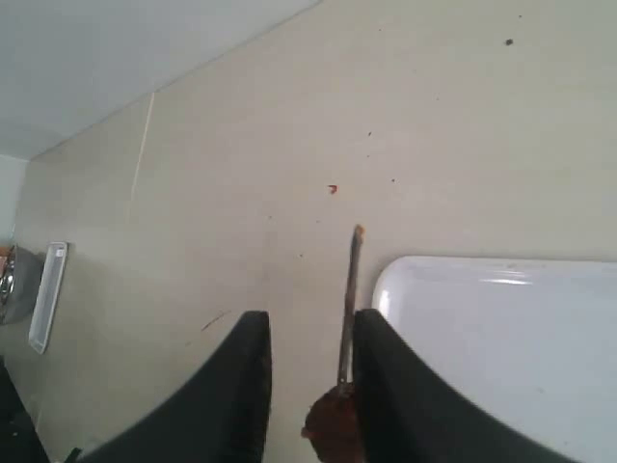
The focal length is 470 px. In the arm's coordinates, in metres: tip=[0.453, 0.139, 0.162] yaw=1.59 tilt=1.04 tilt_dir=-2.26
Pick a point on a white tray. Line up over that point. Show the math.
White tray: at (519, 333)
Going straight down, the gripper lands at: (604, 342)
Error right in the image ≈ -0.043 m
Error up in the image ≈ 0.004 m
Image right, in the arm's axes = (cos(yaw), sin(yaw)) = (cos(1.59), sin(1.59)) = (-0.019, 1.000)
Image up, in the arm's axes = (-sin(yaw), cos(yaw)) = (-1.000, -0.019)
Move = error right * image right + error up * image up = -0.043 * (-0.019, 1.000) + 0.004 * (-1.000, -0.019) = (-0.003, -0.043) m
Goal = tip + move = (0.453, 0.139) + (-0.003, -0.043) = (0.450, 0.096) m
Length of the move = sqrt((-0.003)^2 + (-0.043)^2) = 0.043 m
Lined up before the move (within 0.02 m)? 0.043 >= 0.02, so no
